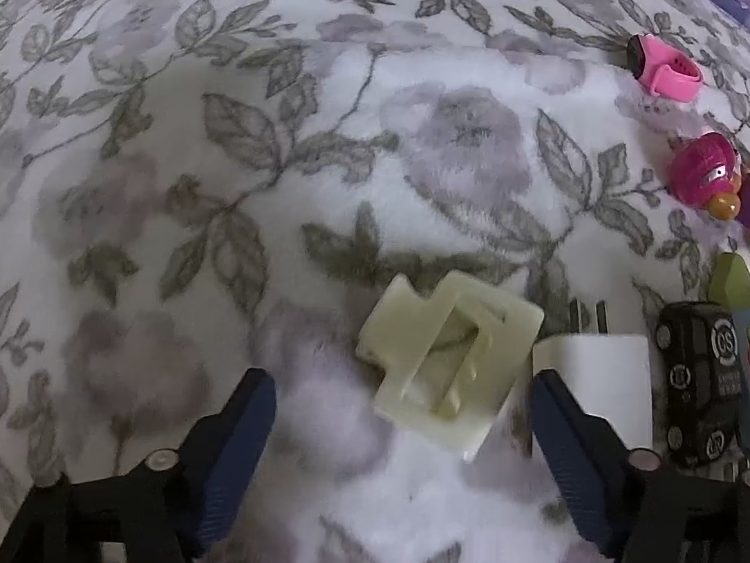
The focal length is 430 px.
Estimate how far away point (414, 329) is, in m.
0.123
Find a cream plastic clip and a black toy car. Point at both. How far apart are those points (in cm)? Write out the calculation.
Cream plastic clip: at (448, 400), depth: about 11.8 cm
Black toy car: at (697, 340), depth: about 13.5 cm
Gap across the image: about 10.4 cm
Depth gap = 13.5 - 11.8 = 1.7 cm
Total distance = sqrt(gap across the image^2 + depth gap^2) = sqrt(10.4^2 + 1.7^2) = 10.5 cm
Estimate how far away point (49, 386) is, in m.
0.122
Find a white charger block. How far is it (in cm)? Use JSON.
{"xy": [605, 371], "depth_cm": 12.3}
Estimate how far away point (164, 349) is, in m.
0.134
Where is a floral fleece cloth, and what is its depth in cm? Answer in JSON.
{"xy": [283, 84], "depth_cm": 17.7}
